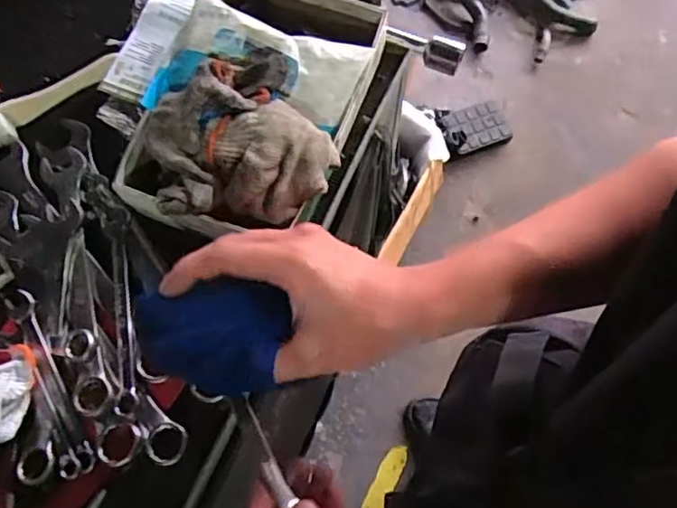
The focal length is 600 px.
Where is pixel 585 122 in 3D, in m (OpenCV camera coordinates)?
(0.661, -0.352, 1.620)

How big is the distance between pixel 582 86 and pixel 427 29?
1.523 feet

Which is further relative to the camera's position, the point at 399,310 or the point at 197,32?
the point at 197,32

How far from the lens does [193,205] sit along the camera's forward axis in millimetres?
426

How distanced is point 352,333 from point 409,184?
102.7cm

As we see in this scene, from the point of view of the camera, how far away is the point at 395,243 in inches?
50.98

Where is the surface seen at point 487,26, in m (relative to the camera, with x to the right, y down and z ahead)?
(0.424, -0.646, 1.720)

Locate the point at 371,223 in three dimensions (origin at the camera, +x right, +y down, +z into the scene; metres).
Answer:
(0.030, -0.028, 0.562)

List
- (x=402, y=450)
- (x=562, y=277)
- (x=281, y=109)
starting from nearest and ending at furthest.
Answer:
(x=562, y=277), (x=281, y=109), (x=402, y=450)

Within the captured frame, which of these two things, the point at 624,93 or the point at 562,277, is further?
the point at 624,93

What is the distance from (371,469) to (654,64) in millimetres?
1335

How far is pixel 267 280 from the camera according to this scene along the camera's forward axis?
13.08 inches

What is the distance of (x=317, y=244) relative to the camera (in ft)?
1.126

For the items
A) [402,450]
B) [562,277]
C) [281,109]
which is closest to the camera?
[562,277]

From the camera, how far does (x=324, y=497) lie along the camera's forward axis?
363mm

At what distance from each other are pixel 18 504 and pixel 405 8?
1664 millimetres

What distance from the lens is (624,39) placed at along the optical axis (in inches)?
67.35

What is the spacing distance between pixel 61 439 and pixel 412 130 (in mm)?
1093

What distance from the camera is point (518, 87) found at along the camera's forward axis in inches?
66.08

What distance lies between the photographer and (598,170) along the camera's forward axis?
1583mm

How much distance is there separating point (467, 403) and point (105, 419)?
10.93 inches

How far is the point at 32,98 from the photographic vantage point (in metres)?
0.513

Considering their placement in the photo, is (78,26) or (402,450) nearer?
(78,26)
